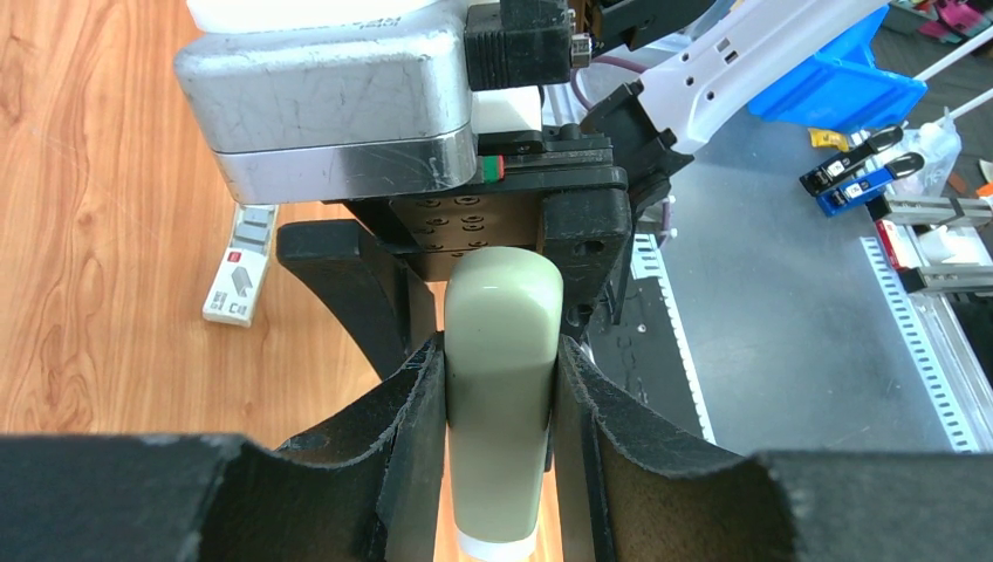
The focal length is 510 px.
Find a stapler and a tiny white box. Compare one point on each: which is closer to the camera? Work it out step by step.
Stapler: pixel (500, 410), depth ≈ 9.0 cm
Tiny white box: pixel (240, 279), depth ≈ 36.6 cm
Depths: 9.0 < 36.6
Closer to the camera: stapler
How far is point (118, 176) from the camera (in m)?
0.38
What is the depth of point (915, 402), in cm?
58.6
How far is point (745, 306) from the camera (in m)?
0.55
